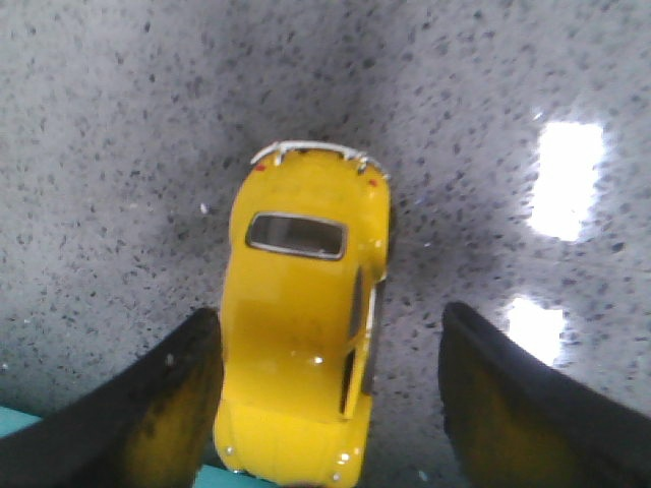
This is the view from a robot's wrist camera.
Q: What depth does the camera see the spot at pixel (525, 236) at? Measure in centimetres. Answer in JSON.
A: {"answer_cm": 14.6}
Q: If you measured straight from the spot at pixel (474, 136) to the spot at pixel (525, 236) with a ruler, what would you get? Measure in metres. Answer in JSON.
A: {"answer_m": 0.032}
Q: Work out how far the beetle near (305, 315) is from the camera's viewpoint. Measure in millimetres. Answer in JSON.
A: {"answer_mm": 118}
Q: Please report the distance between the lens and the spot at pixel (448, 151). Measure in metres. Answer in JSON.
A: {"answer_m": 0.147}
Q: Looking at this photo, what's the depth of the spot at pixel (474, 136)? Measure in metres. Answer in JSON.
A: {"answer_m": 0.144}
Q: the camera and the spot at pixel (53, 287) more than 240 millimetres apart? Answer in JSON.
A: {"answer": false}
